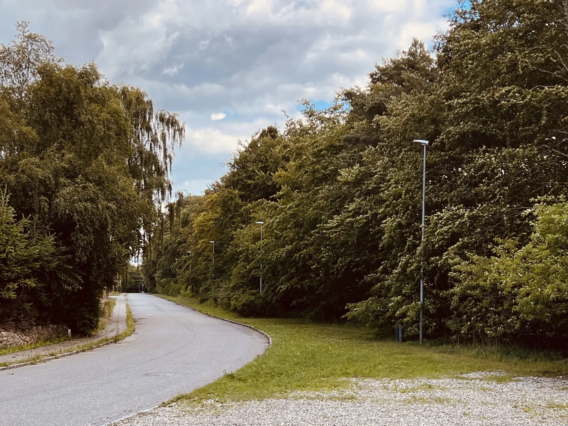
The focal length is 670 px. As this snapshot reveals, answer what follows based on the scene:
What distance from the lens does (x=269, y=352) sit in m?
19.5

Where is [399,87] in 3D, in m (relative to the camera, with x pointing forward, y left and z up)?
(34.62, -5.83, 6.21)

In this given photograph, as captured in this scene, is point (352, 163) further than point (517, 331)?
Yes

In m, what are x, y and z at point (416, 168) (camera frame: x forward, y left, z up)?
(24.57, -4.80, 1.53)

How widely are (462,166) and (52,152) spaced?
46.3 feet

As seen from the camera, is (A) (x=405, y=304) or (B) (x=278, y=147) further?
(B) (x=278, y=147)

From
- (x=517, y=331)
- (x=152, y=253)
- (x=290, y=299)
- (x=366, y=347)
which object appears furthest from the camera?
(x=290, y=299)

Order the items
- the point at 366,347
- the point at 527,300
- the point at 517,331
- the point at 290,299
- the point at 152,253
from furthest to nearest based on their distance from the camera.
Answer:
the point at 290,299 > the point at 152,253 > the point at 366,347 > the point at 517,331 > the point at 527,300

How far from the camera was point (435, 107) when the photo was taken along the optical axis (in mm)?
24251

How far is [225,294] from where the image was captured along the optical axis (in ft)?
165

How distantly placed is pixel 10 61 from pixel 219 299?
98.1 feet

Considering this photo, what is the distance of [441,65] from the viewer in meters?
26.9

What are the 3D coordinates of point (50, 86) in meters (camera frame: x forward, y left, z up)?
(24.61, 8.46, 4.49)

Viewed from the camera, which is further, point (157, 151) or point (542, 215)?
point (157, 151)

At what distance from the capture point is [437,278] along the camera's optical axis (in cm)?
2333

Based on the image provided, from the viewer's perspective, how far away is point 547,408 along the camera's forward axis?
427 inches

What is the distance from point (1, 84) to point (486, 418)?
2204cm

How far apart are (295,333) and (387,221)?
690cm

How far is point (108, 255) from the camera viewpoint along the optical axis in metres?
23.6

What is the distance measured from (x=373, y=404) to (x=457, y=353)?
987cm

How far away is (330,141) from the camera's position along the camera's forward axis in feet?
117

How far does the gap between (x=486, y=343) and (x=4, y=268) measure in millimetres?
15222

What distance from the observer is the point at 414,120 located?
82.1 ft
